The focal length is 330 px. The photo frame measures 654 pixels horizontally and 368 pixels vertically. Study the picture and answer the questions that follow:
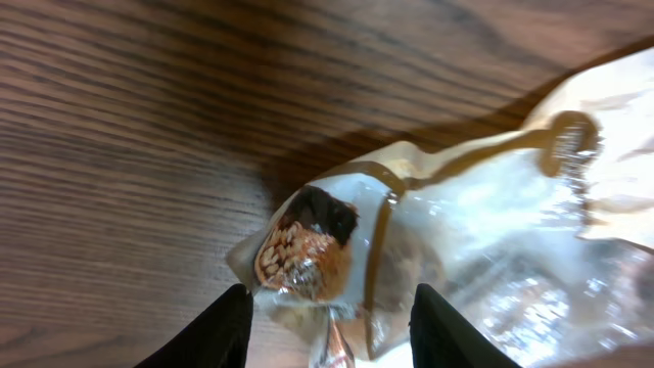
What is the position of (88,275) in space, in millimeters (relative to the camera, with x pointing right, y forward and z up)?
(-95, 130, -36)

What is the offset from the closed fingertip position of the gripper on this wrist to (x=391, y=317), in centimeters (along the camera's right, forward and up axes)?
(2.2, 1.6, -1.1)

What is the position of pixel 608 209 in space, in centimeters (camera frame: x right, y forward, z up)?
(9.7, 11.3, -0.8)

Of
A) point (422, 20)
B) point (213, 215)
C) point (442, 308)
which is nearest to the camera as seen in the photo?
point (442, 308)

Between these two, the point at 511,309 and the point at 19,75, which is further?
the point at 511,309

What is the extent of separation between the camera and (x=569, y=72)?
0.110 meters

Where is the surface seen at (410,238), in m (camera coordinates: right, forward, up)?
(0.027, 0.111, -0.018)

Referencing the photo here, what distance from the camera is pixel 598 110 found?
0.107 meters

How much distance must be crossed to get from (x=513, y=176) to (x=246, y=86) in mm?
92

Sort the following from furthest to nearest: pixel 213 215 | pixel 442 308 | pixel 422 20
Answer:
1. pixel 213 215
2. pixel 422 20
3. pixel 442 308

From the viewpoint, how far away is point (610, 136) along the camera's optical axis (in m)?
0.108

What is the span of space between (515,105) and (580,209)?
0.043 m

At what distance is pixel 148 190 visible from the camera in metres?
0.116

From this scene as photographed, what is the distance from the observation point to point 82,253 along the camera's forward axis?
125mm

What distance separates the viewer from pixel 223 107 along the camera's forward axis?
0.106 metres

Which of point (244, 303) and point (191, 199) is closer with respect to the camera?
point (244, 303)

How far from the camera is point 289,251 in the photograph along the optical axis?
0.334 feet

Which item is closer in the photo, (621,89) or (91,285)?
(621,89)

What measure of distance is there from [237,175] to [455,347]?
8.5 cm

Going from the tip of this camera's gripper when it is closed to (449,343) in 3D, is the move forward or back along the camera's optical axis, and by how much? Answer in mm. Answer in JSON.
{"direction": "back", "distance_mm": 31}

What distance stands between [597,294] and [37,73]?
0.212 meters

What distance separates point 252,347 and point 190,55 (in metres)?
0.130

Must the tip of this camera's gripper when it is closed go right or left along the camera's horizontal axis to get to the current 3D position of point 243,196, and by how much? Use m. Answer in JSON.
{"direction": "left", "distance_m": 0.030}

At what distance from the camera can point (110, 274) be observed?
0.131m

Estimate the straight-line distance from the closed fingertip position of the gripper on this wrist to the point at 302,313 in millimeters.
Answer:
19

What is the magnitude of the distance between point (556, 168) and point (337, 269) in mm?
82

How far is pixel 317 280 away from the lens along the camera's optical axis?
0.341 ft
